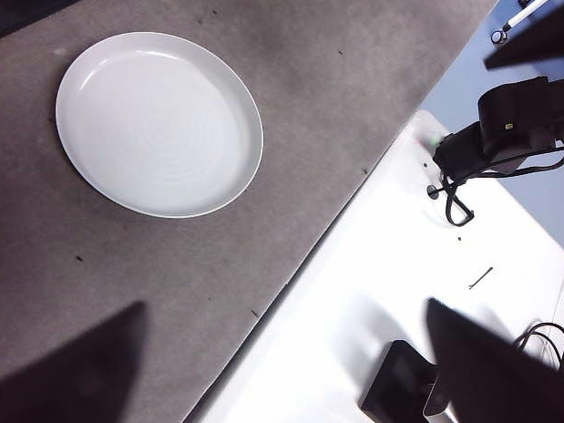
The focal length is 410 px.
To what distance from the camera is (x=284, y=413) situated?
37.8 cm

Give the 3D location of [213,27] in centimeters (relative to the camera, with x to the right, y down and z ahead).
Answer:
(-7.5, -20.3, 46.0)

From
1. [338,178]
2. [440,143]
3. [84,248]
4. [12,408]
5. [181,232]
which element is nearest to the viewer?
[12,408]

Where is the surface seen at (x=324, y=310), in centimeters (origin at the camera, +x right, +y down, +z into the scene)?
(4.4, 10.2, 42.5)

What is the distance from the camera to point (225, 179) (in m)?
0.41

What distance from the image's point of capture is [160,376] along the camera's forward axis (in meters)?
0.34

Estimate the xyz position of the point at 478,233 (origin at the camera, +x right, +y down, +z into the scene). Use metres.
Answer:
(0.265, 0.030, 0.556)

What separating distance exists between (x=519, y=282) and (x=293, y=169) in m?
0.36

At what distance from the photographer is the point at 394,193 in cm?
50.9

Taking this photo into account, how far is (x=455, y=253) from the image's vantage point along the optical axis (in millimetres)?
526

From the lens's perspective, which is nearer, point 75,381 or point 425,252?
point 75,381

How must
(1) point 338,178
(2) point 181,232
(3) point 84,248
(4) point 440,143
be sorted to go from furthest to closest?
(4) point 440,143 > (1) point 338,178 > (2) point 181,232 > (3) point 84,248

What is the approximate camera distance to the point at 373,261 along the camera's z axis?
0.47 m

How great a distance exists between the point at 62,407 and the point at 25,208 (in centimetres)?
29.8

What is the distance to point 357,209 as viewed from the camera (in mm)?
479

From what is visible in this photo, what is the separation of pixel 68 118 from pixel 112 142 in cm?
3.8

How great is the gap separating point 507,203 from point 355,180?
265mm

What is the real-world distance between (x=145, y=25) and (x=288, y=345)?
35.0cm

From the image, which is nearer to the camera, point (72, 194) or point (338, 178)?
point (72, 194)

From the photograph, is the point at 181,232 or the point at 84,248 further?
the point at 181,232

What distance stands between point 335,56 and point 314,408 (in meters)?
0.41

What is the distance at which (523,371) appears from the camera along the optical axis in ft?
0.26

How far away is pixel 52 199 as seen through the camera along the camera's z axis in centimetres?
34.3
